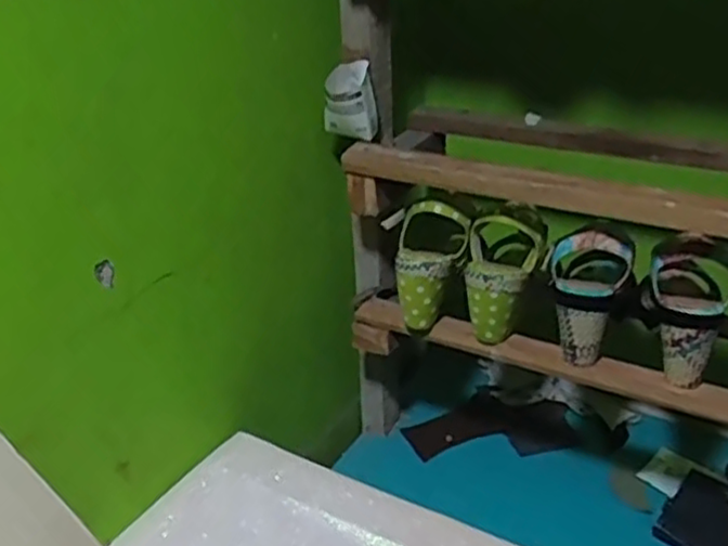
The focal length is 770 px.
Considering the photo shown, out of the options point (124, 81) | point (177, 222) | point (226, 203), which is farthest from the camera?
point (226, 203)

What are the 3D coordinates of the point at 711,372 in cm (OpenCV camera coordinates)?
(44.3, 12.6, 97.8)

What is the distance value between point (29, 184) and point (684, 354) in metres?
0.611

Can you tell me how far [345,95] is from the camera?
2.773 feet

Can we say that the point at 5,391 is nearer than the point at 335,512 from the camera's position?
Yes

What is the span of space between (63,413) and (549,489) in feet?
2.102

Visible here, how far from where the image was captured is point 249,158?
85.8cm

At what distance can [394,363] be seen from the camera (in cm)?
119.4

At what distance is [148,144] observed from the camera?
0.715 meters

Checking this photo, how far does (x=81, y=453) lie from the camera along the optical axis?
2.256ft

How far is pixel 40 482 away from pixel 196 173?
345 millimetres

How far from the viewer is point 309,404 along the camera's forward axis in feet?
3.320

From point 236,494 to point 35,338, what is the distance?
0.284 meters

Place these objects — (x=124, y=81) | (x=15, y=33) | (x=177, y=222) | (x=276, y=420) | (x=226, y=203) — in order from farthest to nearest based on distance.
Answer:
(x=276, y=420), (x=226, y=203), (x=177, y=222), (x=124, y=81), (x=15, y=33)

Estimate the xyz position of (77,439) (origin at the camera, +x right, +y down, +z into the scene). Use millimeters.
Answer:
(-254, 147, 679)

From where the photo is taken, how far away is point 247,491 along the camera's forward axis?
0.799 m

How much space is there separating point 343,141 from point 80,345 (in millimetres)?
409

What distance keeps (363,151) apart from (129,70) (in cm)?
27.9

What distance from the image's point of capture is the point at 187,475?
81.3 centimetres

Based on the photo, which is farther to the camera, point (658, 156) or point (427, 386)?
point (427, 386)

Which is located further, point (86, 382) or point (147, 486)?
point (147, 486)

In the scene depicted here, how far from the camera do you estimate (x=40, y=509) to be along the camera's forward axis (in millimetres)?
560

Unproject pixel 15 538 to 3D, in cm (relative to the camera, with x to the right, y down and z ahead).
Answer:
(-24.8, 18.9, 54.6)
